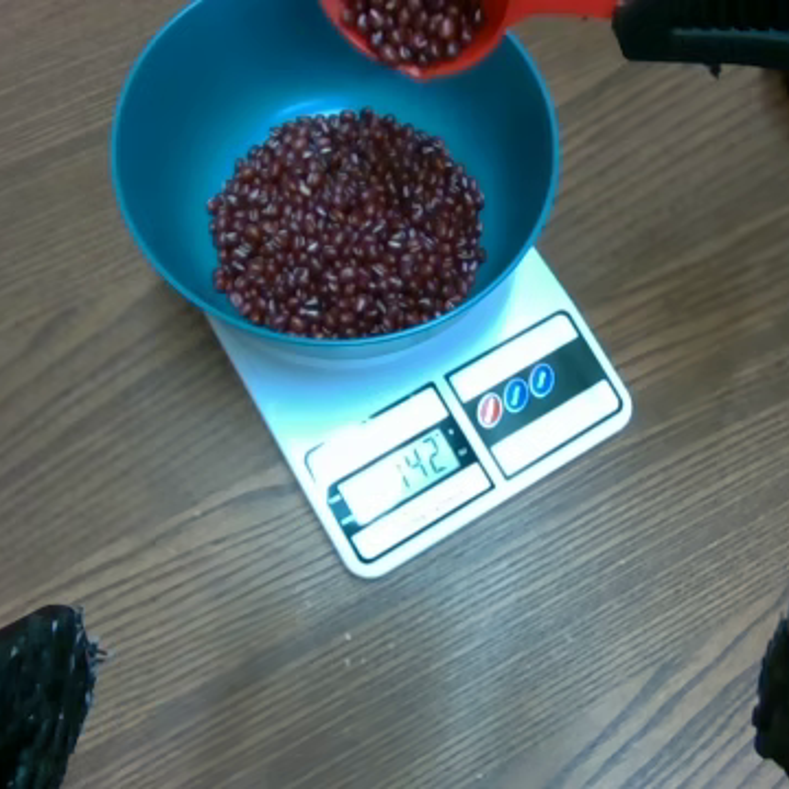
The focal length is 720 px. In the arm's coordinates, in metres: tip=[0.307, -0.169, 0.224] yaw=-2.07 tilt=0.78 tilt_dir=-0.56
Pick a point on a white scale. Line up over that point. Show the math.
White scale: at (419, 430)
Going straight down, the gripper lands at: (401, 636)
Offset right in the picture ≈ 0.005 m
Offset up in the picture ≈ 0.088 m
Picture right, in the arm's axes = (cos(yaw), sin(yaw)) = (cos(-2.07), sin(-2.07)) = (-0.479, -0.878)
Picture up, in the arm's axes = (-sin(yaw), cos(yaw)) = (0.878, -0.479)
Move = offset right · picture right + offset up · picture up = 0.005 · (-0.479, -0.878) + 0.088 · (0.878, -0.479) = (0.075, -0.047) m
Target = tip + move = (0.307, -0.169) + (0.075, -0.047) = (0.382, -0.216) m
Length of the move = √(0.075² + (-0.047)²) = 0.089 m
Lined up before moving (within 0.02 m)? 0.089 ≥ 0.02, so no
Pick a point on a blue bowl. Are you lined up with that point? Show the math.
Blue bowl: at (248, 64)
Going straight down, the gripper lands at: (401, 636)
Offset right in the picture ≈ -0.075 m
Offset up in the picture ≈ 0.239 m
Picture right, in the arm's axes = (cos(yaw), sin(yaw)) = (cos(-2.07), sin(-2.07)) = (-0.479, -0.878)
Picture up, in the arm's axes = (-sin(yaw), cos(yaw)) = (0.878, -0.479)
Move = offset right · picture right + offset up · picture up = -0.075 · (-0.479, -0.878) + 0.239 · (0.878, -0.479) = (0.246, -0.049) m
Target = tip + move = (0.307, -0.169) + (0.246, -0.049) = (0.553, -0.218) m
Length of the move = √(0.246² + (-0.049)²) = 0.251 m
Lined up (within 0.02 m)? 0.251 ≥ 0.02, so no
